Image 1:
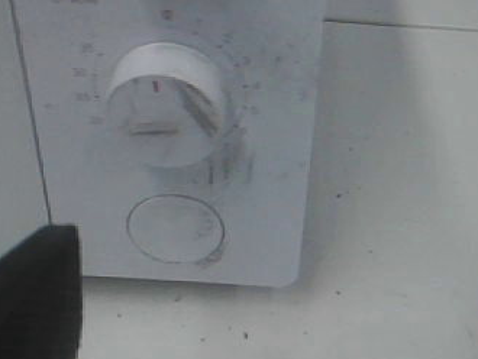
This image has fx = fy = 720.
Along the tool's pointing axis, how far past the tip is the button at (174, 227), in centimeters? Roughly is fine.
13

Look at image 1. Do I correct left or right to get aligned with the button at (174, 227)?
left

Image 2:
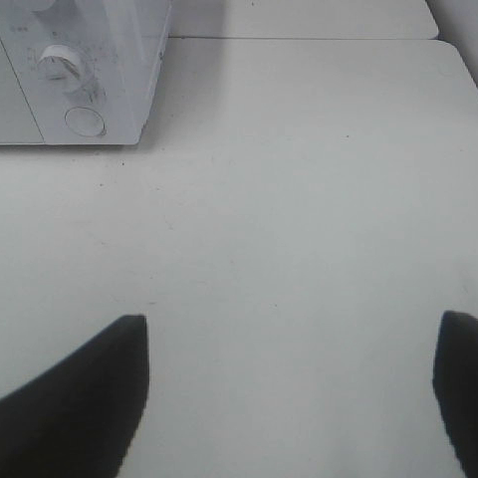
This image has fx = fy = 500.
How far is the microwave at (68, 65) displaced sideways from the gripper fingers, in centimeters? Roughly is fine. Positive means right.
-18

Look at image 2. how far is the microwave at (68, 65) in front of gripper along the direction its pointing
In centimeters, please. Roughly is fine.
34

